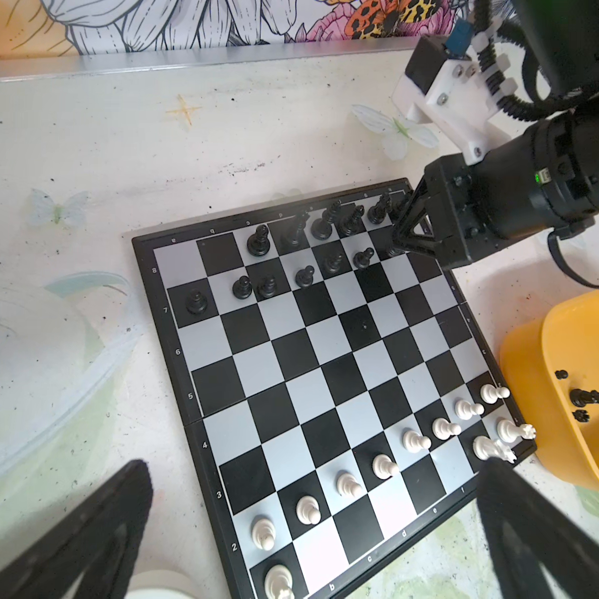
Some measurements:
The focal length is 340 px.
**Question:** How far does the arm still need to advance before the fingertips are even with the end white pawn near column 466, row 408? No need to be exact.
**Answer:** About 16 cm

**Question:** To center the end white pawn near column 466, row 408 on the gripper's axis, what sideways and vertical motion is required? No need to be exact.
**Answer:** Right: 13 cm; down: 13 cm

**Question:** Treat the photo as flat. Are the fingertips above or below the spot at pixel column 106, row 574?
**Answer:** Above

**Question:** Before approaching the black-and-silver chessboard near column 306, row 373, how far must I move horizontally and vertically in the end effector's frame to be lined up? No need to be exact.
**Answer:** Left: 1 cm; down: 9 cm

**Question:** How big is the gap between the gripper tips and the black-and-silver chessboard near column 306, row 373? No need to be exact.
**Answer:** About 18 cm

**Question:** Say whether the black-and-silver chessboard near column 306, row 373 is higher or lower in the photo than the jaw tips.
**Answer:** Higher

